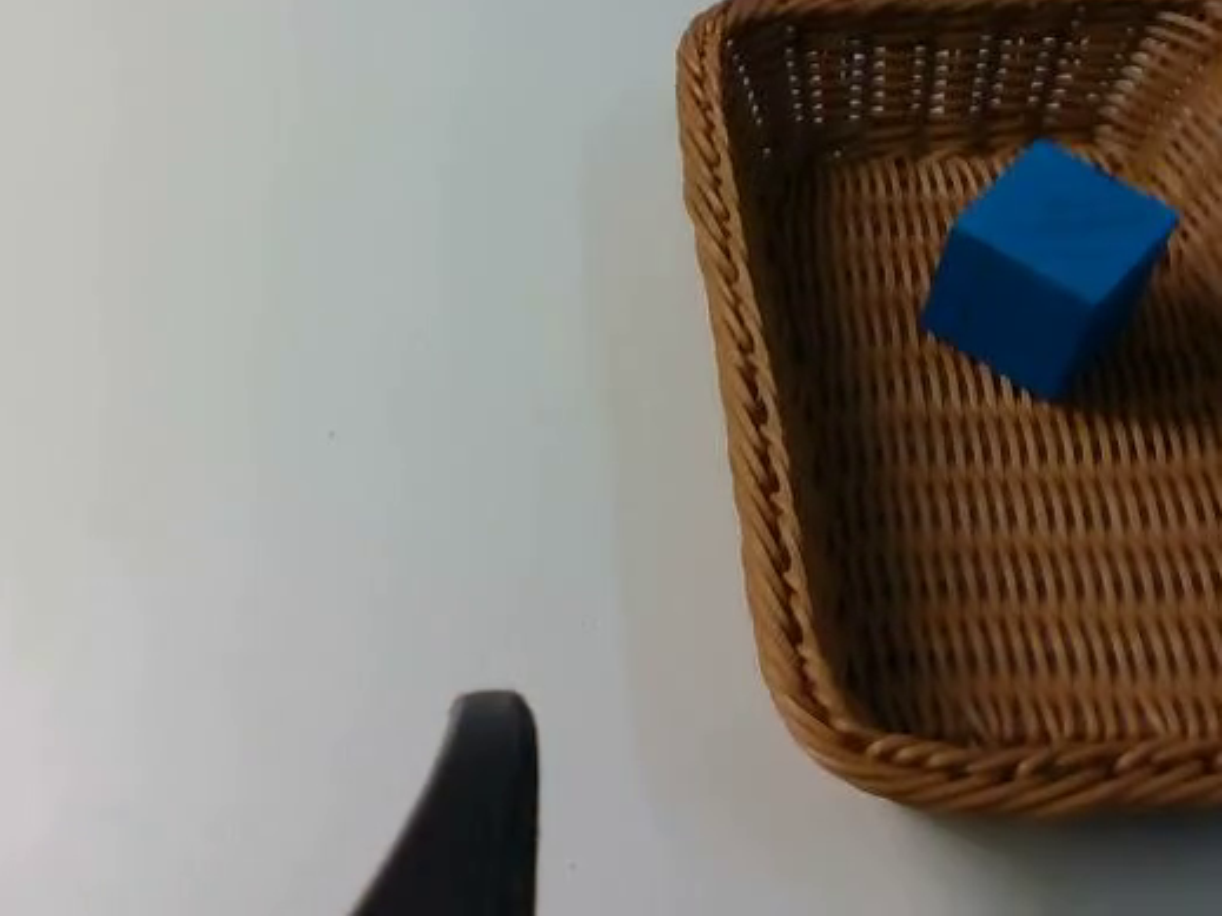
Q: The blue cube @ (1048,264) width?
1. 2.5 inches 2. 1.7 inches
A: 1
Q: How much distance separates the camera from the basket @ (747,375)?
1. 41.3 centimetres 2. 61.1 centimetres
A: 1
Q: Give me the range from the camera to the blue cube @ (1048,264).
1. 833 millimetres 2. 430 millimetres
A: 2
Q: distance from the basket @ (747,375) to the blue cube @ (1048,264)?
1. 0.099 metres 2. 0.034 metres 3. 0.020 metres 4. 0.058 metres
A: 1
